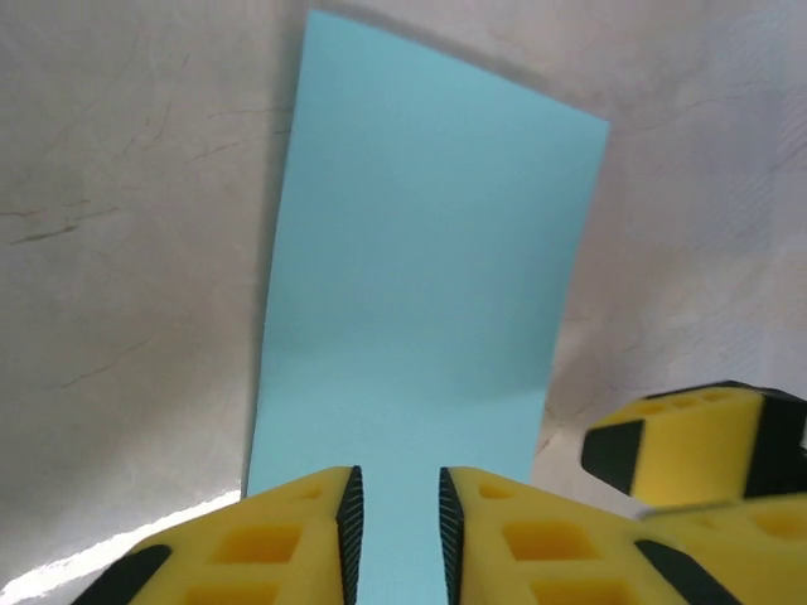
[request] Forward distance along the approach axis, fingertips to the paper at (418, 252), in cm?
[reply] 6.3 centimeters
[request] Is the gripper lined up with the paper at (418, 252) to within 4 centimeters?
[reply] yes
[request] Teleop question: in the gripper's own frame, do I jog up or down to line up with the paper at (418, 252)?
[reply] up
